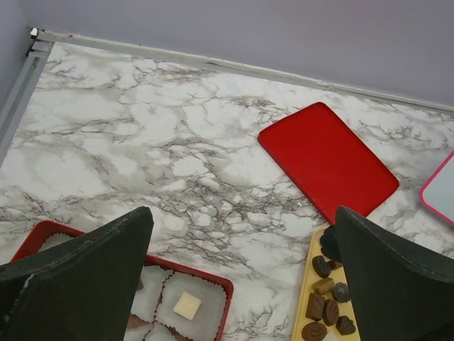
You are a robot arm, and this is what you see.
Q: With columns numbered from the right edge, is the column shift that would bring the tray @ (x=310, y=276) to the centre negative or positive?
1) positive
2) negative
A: 1) positive
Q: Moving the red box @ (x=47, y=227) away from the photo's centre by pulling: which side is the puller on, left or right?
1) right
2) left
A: 2) left
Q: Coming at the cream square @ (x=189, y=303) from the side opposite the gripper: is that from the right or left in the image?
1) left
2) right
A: 1) left
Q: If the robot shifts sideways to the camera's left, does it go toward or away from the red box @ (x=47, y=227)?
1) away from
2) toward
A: 2) toward
